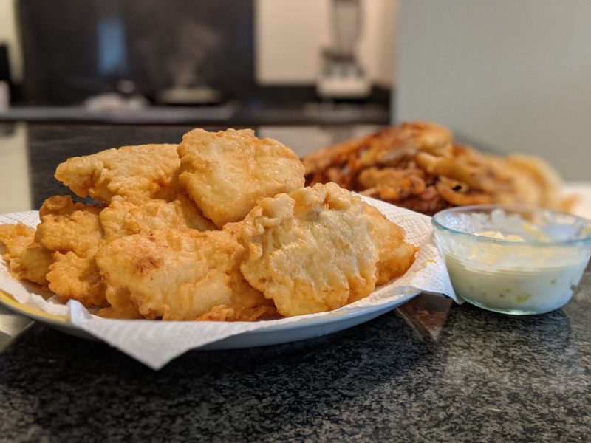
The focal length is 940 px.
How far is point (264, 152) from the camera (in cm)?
59.3
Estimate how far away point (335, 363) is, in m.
0.52
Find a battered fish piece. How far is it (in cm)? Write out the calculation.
Position in the image: (178, 277)
Opposite edges: (98, 266), (271, 304)
Apparent size = sqrt((271 - 98)**2 + (304 - 266)**2) = 177 px
Physical size ~ 9.8 cm
Depth = focal length * physical size / apparent size = 940 * 9.8 / 177 = 52.0 cm
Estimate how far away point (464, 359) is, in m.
0.53
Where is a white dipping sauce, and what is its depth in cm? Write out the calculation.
Position in the image: (515, 286)
Opposite edges: (453, 283), (575, 289)
Apparent size = sqrt((575 - 453)**2 + (289 - 283)**2) = 122 px
Physical size ~ 7.6 cm
Depth = focal length * physical size / apparent size = 940 * 7.6 / 122 = 58.6 cm
